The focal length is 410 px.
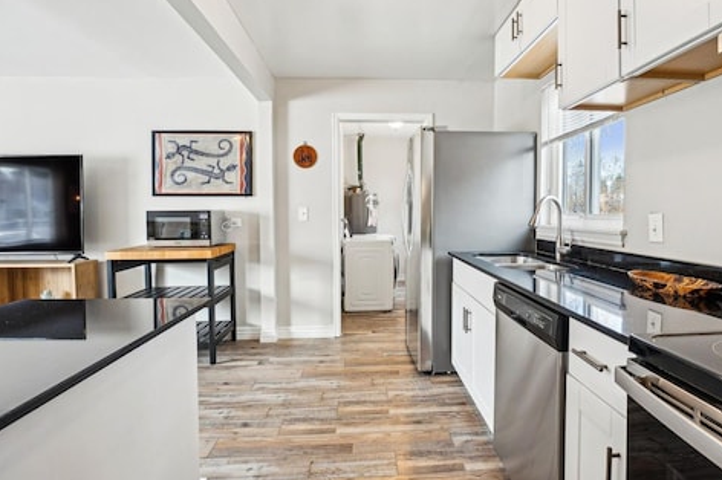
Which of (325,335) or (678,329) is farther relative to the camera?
(325,335)

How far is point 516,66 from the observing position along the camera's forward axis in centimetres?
230

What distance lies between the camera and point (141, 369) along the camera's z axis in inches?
44.2

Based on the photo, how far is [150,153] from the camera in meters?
3.72

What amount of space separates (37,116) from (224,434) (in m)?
3.28

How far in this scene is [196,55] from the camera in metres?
3.12

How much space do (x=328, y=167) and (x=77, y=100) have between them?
223 centimetres

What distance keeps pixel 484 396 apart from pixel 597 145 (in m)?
1.51

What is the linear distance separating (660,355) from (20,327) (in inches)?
56.6

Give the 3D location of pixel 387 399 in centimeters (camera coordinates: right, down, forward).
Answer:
(17, 96, 256)

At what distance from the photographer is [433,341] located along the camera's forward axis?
2872 mm

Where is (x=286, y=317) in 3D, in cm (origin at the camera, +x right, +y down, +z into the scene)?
(-65, 69, 384)

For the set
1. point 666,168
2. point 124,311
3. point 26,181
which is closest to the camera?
point 124,311

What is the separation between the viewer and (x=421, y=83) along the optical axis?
3.66m

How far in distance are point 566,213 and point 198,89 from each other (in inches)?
125

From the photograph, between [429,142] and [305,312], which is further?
[305,312]

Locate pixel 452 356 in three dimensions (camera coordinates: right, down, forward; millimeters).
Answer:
(635, 796, 2847)

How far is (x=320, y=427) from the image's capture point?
2.28 m

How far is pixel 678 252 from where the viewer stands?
149 cm

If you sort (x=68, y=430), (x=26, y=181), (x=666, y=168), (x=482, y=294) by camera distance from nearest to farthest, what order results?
(x=68, y=430), (x=666, y=168), (x=482, y=294), (x=26, y=181)

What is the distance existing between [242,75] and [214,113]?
0.93 m

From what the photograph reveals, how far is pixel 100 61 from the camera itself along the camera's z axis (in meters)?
3.29

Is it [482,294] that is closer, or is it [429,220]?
[482,294]
